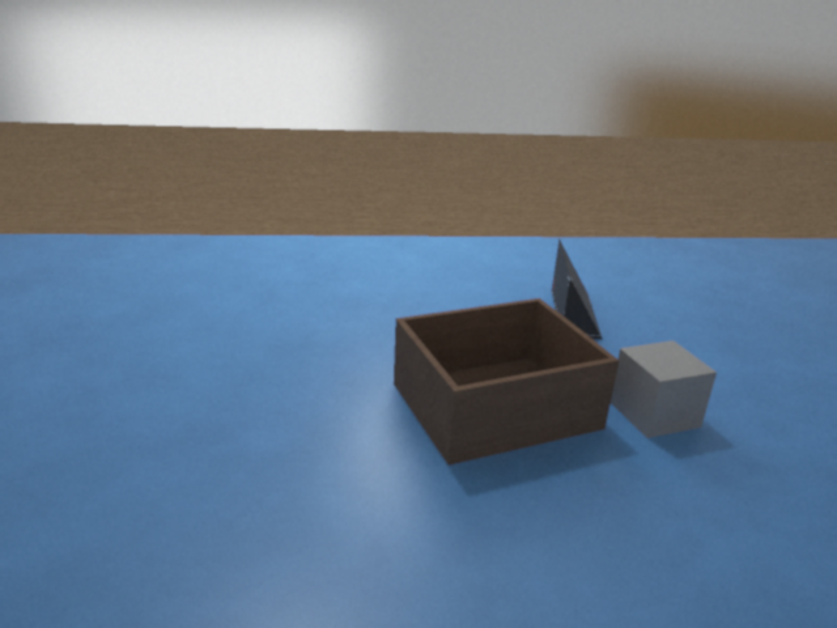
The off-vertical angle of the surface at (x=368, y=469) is 90°.
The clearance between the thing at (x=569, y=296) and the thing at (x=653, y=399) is 109mm.
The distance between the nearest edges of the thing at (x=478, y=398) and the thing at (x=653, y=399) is 28mm.
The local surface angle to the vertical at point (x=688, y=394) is 0°.
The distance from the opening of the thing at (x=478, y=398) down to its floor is 65mm.
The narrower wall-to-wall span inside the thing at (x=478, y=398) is 116mm.
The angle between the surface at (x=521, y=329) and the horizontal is 90°.
